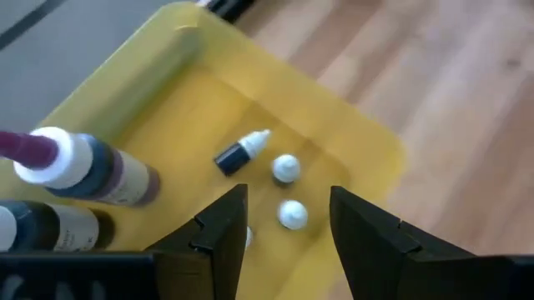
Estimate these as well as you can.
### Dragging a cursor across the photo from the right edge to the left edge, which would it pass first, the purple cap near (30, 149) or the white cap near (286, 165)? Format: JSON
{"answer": "the white cap"}

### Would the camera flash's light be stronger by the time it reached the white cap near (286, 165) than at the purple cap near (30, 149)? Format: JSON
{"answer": "no"}

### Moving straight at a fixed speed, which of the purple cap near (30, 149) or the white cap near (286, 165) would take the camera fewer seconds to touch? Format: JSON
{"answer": "the purple cap"}

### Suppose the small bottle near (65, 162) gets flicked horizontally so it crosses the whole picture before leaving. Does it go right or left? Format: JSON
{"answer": "right"}

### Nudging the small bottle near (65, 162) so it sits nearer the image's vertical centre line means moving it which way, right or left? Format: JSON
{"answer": "right"}

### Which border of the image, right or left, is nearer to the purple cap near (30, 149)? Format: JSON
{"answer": "left"}

